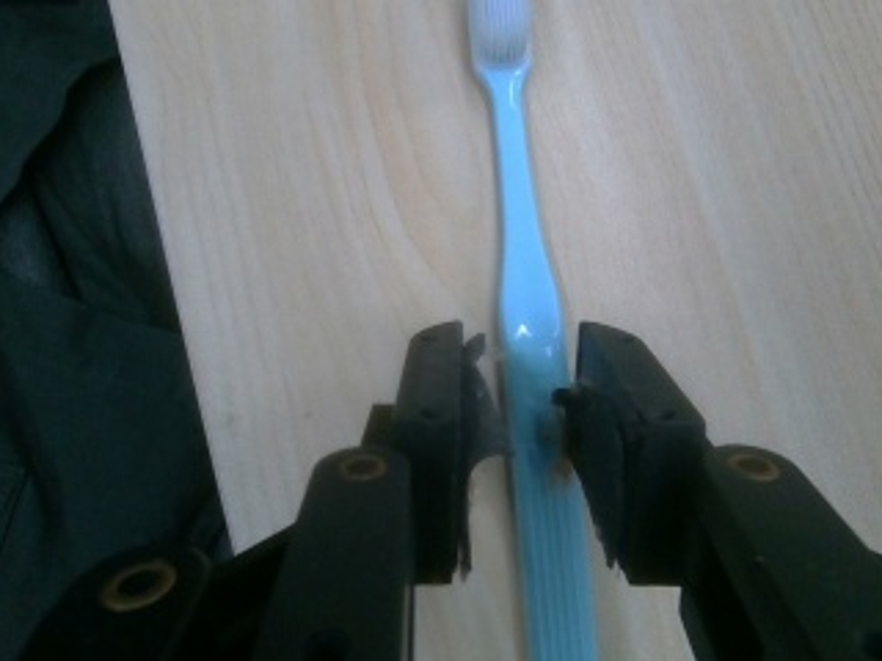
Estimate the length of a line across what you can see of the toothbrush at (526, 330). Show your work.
True size: about 1.3 cm
Opposite edges: (500, 333), (563, 327)
Apparent size = sqrt((563 - 500)^2 + (333 - 327)^2) = 63 px
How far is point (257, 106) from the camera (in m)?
0.127
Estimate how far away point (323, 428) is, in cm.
12.1
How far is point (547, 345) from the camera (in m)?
0.119
